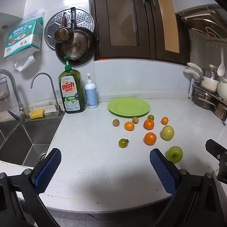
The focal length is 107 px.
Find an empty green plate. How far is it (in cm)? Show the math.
Position in the image: (129, 106)
Edges: (107, 107), (150, 107)
Size in pixels = 150 - 107 = 43 px
Actual size: about 22.0 cm
Depth = focal length * actual size / size in pixels = 107 * 22.0 / 43 = 54.7 cm
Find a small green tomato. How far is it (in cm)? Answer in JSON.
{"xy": [123, 143], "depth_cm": 31.8}
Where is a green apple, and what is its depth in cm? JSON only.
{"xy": [174, 154], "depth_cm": 23.1}
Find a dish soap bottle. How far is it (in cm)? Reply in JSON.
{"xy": [71, 92], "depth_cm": 48.7}
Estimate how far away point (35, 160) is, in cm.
52.5
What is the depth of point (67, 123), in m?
0.474
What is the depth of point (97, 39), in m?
0.504
